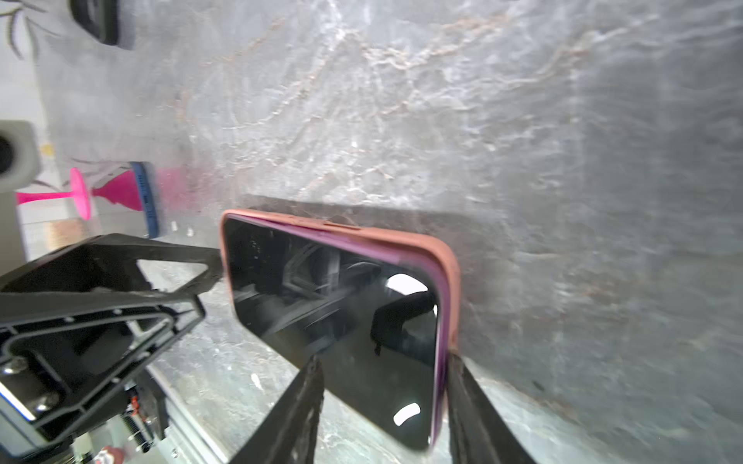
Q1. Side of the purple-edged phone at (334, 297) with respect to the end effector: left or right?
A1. Left

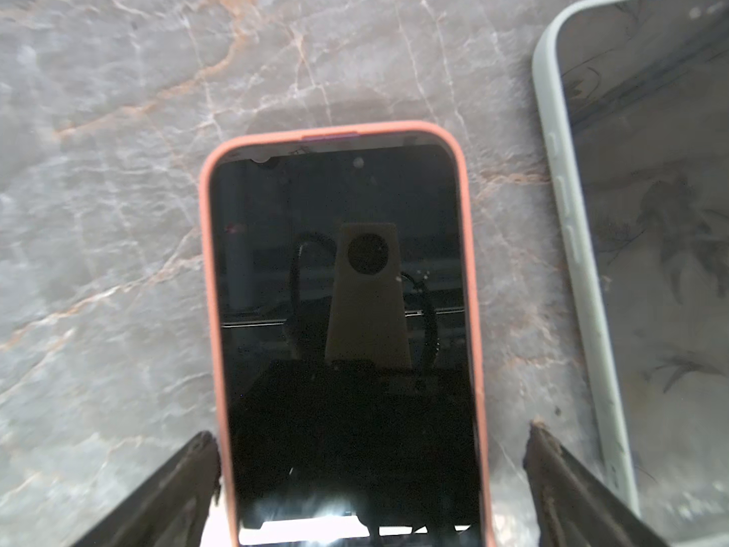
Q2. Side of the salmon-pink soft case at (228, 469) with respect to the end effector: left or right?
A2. Left

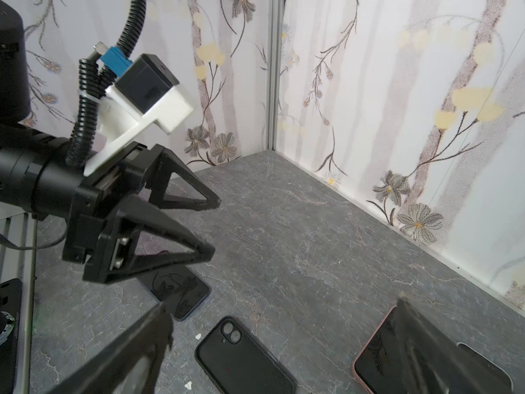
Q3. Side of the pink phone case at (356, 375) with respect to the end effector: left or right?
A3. Right

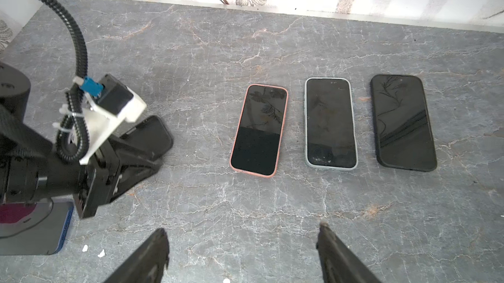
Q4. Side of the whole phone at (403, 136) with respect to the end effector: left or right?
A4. Right

